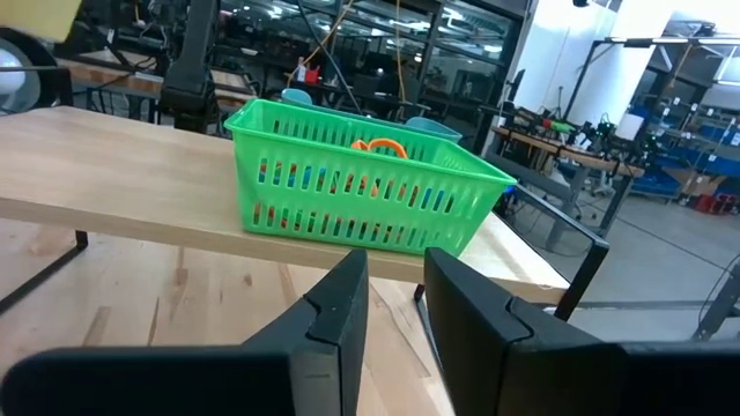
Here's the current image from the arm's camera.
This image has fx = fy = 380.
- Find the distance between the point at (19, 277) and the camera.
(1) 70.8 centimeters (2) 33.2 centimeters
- 2
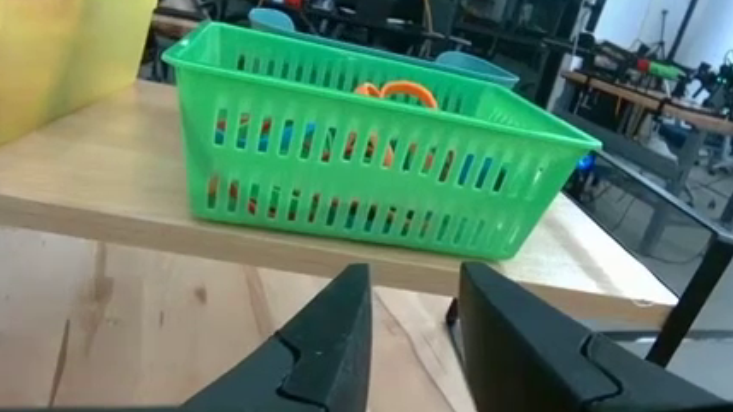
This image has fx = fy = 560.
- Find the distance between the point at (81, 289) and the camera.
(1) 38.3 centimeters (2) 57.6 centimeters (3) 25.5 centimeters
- 1
